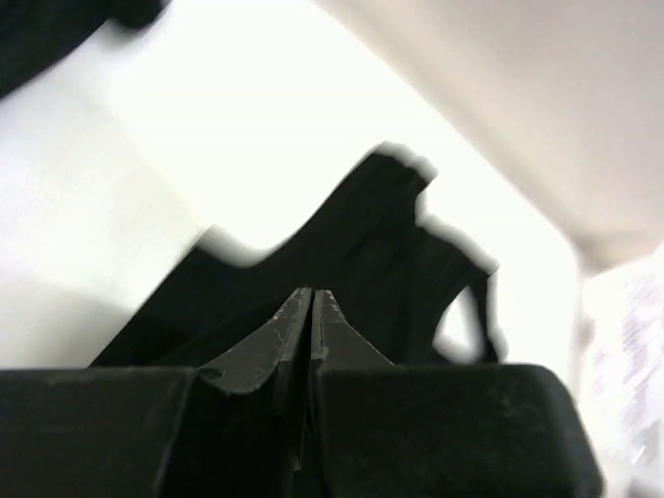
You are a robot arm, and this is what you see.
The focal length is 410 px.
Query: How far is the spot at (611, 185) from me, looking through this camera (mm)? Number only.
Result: 480
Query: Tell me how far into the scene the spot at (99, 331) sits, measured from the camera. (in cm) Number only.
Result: 25
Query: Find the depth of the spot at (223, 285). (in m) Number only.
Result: 0.30
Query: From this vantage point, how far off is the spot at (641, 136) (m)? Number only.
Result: 0.41
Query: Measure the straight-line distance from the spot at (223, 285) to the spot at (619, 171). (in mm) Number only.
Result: 458
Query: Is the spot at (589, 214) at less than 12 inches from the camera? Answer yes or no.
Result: No.
